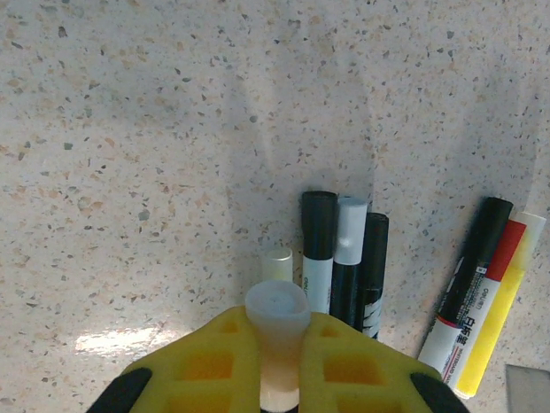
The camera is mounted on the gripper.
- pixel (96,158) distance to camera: 135 mm
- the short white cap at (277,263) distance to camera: 161 mm
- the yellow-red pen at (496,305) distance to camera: 221 mm
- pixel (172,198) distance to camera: 149 mm
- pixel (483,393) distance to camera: 264 mm
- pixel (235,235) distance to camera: 163 mm
